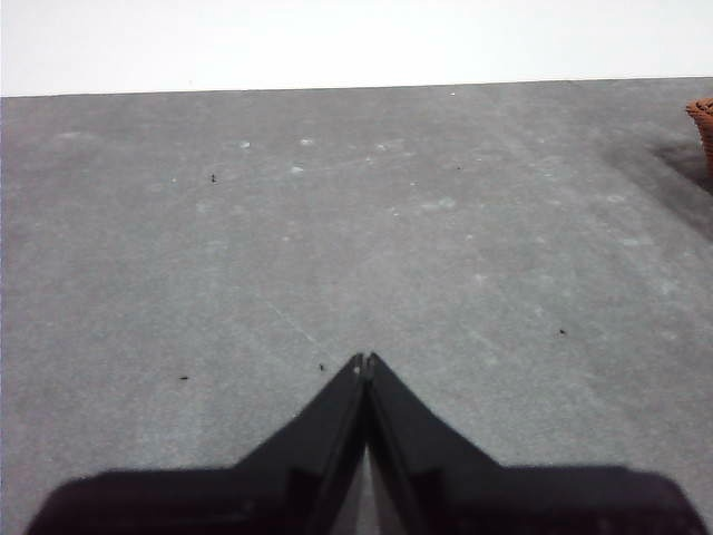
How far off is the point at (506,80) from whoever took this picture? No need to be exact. 0.74 meters
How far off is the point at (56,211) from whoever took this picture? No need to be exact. 0.41 meters
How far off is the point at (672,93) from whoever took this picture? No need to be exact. 0.71 meters
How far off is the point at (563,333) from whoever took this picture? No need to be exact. 0.30 meters
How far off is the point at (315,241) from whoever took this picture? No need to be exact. 0.38 meters
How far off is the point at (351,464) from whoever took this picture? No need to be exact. 0.10 meters
